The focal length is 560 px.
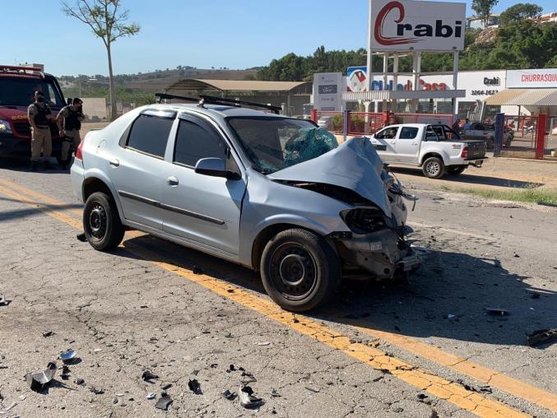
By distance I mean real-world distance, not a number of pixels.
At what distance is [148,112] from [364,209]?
9.34ft

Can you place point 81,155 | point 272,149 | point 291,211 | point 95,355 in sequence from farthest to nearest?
point 81,155
point 272,149
point 291,211
point 95,355

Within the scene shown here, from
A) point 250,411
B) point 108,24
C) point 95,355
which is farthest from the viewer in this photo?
point 108,24

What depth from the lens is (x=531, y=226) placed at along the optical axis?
9102 mm

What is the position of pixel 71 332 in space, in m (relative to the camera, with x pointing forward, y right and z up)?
(4.36, -1.62, -0.97)

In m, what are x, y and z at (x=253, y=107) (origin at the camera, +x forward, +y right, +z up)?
(6.98, -0.31, 1.28)

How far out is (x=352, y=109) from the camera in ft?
203

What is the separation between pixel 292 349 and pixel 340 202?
4.20ft

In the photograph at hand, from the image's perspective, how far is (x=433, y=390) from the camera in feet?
11.6

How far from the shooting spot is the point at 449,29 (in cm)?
3269

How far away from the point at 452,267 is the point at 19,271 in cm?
469

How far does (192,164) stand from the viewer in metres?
5.50

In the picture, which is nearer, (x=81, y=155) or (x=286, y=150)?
(x=286, y=150)

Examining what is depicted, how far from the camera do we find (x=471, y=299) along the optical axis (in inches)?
204

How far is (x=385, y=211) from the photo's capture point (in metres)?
4.85

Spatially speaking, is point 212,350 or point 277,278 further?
point 277,278

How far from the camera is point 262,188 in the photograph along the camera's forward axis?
4.89 meters

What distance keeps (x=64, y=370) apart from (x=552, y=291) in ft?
14.9

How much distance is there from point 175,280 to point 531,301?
3.44 metres

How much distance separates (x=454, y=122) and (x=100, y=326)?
23.0m

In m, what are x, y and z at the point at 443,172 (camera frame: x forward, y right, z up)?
(17.38, 5.18, 1.15)

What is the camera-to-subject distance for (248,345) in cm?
417

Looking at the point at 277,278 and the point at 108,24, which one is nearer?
the point at 277,278
